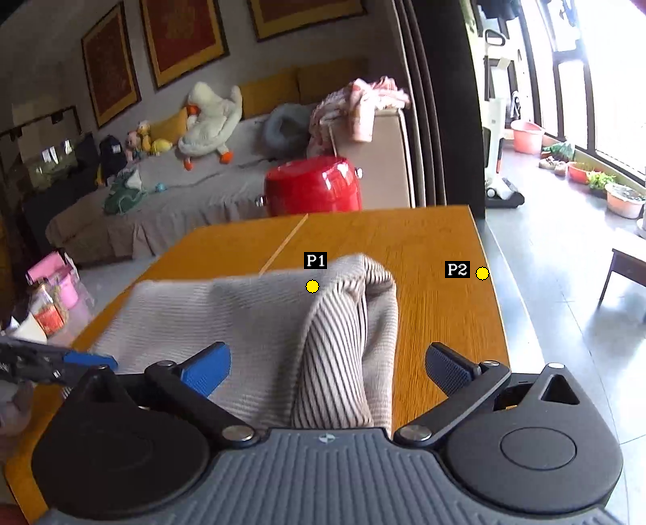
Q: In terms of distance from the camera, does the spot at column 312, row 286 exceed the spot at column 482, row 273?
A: No
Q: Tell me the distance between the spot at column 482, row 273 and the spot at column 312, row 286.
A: Around 17.9 cm
